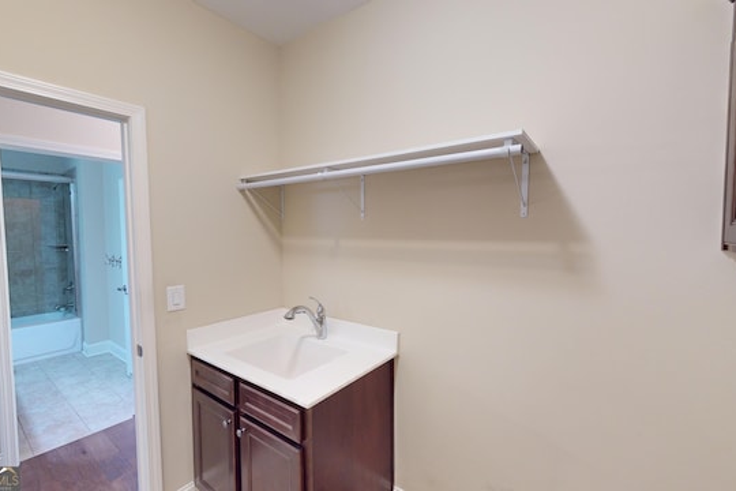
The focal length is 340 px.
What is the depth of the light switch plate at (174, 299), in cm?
173.8
